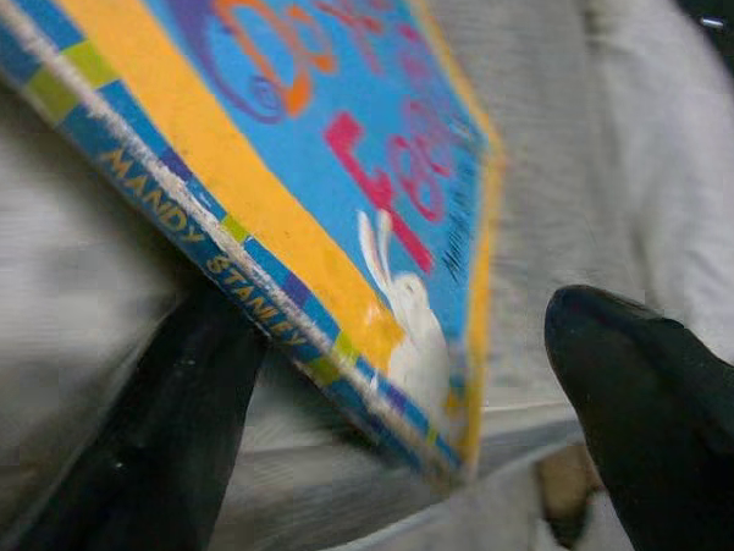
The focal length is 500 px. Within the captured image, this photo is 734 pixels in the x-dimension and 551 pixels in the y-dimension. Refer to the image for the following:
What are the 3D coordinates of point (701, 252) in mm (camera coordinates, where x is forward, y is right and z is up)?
(619, 429, 30)

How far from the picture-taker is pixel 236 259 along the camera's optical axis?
0.072m

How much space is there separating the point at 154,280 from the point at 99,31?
1.47 inches

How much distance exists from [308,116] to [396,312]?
0.045 meters

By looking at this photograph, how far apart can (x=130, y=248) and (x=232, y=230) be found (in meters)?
0.022

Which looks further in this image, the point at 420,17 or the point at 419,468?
the point at 420,17

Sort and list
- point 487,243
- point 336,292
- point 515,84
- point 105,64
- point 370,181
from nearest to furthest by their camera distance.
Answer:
1. point 105,64
2. point 336,292
3. point 370,181
4. point 487,243
5. point 515,84

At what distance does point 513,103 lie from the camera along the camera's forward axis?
253 millimetres

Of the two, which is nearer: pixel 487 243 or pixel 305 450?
pixel 305 450

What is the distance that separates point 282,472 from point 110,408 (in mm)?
44

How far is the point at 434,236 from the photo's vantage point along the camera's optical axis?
13.9 cm

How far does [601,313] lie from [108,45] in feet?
0.283

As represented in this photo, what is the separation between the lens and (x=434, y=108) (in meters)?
0.170

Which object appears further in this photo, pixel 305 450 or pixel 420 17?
pixel 420 17

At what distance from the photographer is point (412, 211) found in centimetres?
13.0

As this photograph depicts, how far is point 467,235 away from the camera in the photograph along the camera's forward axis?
15.9 centimetres

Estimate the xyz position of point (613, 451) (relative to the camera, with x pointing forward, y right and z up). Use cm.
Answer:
(8.0, 4.0, -2.9)

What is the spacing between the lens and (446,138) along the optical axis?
0.565 feet

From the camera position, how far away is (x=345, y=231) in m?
0.098

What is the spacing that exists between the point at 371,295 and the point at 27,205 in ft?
0.192

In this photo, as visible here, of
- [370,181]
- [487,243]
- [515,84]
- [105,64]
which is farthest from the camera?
[515,84]

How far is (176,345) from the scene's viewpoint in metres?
0.069

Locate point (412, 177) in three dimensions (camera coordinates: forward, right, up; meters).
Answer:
(0.137, 0.013, 0.027)
